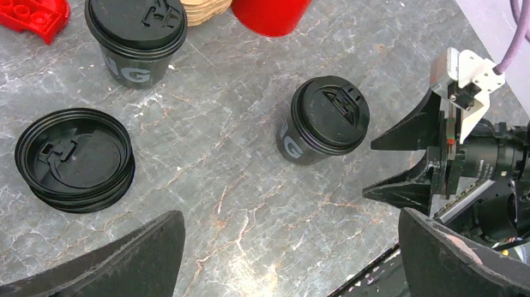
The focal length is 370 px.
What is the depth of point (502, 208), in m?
0.51
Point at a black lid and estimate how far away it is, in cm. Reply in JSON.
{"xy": [75, 162], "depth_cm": 33.7}
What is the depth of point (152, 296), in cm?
11.5
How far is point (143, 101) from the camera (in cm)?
42.0
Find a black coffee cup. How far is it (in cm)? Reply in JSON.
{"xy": [133, 8], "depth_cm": 33.8}
